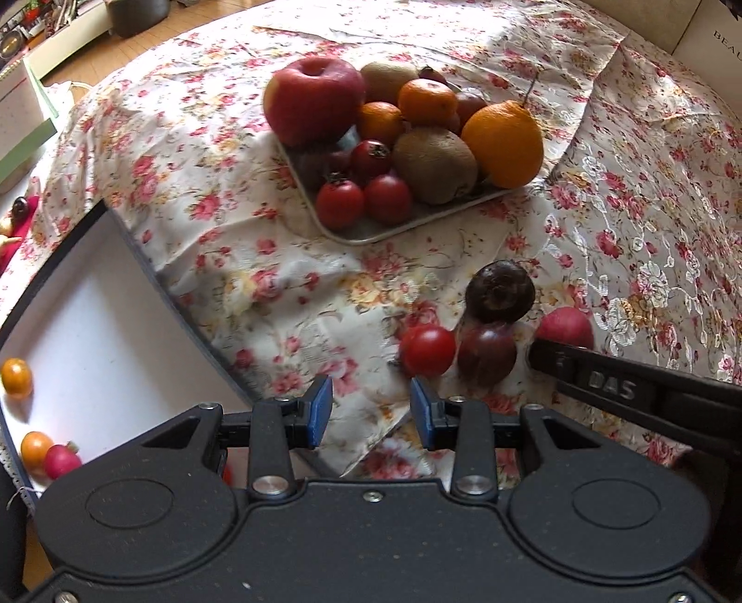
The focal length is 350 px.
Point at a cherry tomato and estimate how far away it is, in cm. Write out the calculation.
Pixel: (428, 350)
Opposite edges: (398, 350), (455, 350)
Apparent span = 455 − 398 = 57 px
Physical span ≈ 3.2 cm
Depth = focal length × physical span / apparent span = 350 × 3.2 / 57 = 19.6 cm
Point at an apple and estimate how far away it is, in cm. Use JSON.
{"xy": [313, 107], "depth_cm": 20.0}
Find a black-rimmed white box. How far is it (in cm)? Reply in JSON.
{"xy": [93, 334], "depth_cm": 21.2}
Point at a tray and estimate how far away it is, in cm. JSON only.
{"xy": [371, 232], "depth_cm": 23.0}
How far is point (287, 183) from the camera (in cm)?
23.6
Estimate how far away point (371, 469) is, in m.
0.18
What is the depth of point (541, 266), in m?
0.23
